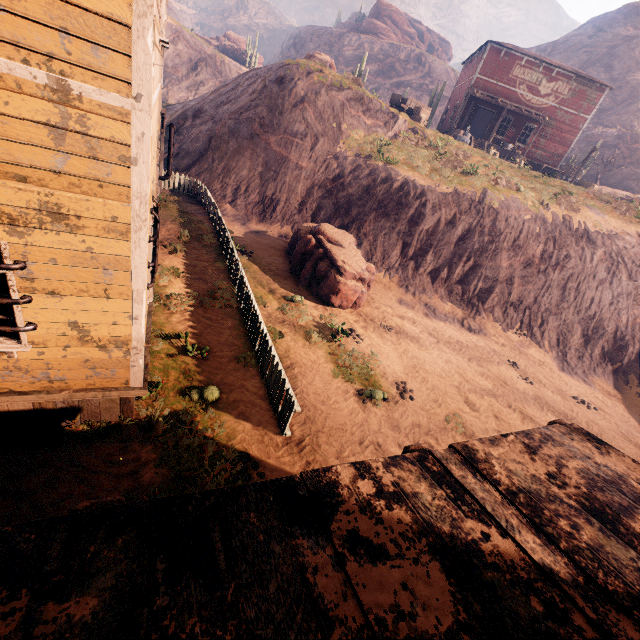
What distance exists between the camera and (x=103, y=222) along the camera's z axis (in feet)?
12.3

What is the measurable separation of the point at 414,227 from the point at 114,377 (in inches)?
577

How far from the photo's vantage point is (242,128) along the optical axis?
63.0 feet

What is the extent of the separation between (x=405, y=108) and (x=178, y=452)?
27.5 metres

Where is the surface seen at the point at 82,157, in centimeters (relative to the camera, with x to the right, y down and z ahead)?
(-247, -169, 333)

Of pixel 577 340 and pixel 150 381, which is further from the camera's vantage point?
pixel 577 340

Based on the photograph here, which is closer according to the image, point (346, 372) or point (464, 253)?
point (346, 372)

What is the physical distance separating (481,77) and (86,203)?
3274 cm

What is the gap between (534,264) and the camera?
15336 millimetres

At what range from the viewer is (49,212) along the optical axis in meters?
3.51

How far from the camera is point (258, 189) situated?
59.3 feet

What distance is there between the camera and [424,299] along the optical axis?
49.6ft

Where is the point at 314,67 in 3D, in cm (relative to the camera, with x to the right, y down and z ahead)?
(-35, -1611, 2042)

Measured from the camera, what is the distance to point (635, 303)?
49.1 feet

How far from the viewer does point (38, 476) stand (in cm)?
466

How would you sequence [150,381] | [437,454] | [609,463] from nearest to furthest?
[437,454]
[609,463]
[150,381]

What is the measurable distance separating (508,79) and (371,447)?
32.1 m

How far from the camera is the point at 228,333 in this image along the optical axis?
870 cm

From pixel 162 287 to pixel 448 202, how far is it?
13.8 meters

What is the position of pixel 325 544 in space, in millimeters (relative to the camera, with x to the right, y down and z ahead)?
(26, 1065, 1518)

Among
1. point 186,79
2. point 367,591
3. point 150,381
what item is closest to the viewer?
point 367,591

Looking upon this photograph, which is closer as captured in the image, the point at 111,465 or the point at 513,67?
the point at 111,465

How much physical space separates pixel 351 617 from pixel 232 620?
46 centimetres
